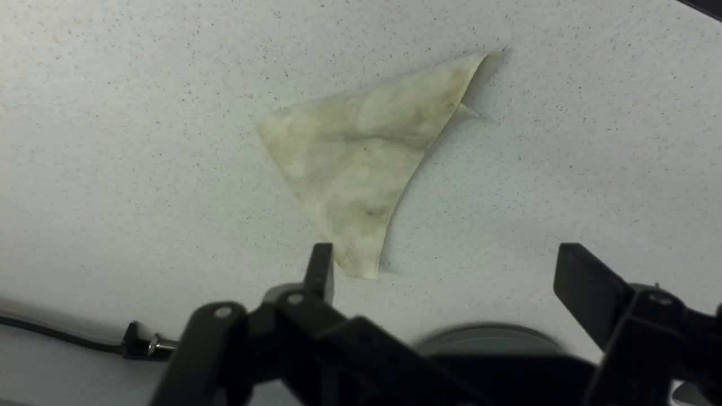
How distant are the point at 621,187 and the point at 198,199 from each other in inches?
16.38

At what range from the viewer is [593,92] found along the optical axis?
1.113 ft

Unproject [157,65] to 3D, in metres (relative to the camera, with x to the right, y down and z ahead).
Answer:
(-0.175, -0.119, 0.355)

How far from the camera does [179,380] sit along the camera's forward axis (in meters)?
0.086

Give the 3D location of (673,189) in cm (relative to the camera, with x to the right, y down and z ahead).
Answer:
(28.9, -1.3, 38.4)

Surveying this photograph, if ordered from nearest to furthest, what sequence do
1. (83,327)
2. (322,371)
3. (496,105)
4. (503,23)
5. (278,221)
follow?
(322,371) < (503,23) < (496,105) < (278,221) < (83,327)

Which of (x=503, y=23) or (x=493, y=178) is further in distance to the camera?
(x=493, y=178)

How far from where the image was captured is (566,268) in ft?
0.496

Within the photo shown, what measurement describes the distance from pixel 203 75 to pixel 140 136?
0.097 metres

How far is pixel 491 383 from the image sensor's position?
0.283ft

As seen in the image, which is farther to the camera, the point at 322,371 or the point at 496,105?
the point at 496,105

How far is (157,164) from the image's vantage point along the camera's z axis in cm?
41.3

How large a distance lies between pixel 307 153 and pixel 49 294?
421 millimetres

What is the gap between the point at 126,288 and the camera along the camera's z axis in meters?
0.523

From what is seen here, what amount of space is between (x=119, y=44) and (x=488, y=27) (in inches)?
11.90

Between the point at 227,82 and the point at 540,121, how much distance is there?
0.273 m

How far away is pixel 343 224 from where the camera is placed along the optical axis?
16.95 inches

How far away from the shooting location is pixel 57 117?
390mm

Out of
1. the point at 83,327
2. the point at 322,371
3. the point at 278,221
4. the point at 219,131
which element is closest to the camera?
the point at 322,371

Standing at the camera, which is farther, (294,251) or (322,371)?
(294,251)

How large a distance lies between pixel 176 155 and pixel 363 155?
7.26 inches

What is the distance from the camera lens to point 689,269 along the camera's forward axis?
1.437ft

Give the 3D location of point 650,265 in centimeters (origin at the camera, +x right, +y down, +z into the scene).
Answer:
(30.5, 6.6, 43.8)
